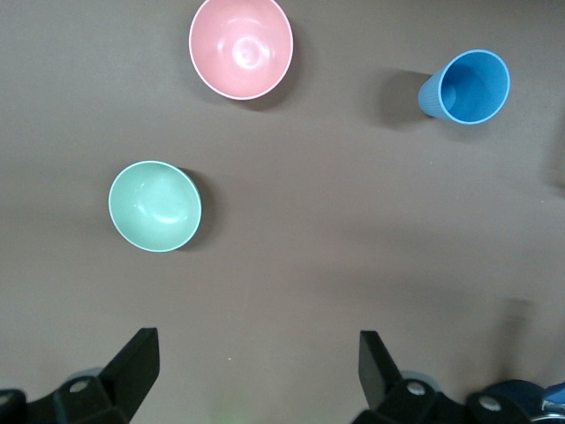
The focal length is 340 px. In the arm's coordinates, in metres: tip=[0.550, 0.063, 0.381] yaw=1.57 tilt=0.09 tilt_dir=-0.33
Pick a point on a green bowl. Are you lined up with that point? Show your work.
Green bowl: at (154, 199)
Spot straight below the gripper: (282, 201)
Offset right in the image ≈ -0.205 m
Offset up in the image ≈ 0.005 m
Image right, in the arm's axes = (cos(yaw), sin(yaw)) = (cos(1.57), sin(1.57)) = (0.001, 1.000)
Image up, in the arm's axes = (-sin(yaw), cos(yaw)) = (-1.000, 0.001)
Move = offset right × image right + offset up × image up = -0.205 × (0.001, 1.000) + 0.005 × (-1.000, 0.001) = (-0.005, -0.205) m
Goal = tip + move = (0.550, 0.063) + (-0.005, -0.205) = (0.545, -0.142) m
Distance to move = √((-0.005)² + (-0.205)²) = 0.205 m
Lined up (within 0.02 m)? 0.205 ≥ 0.02, so no
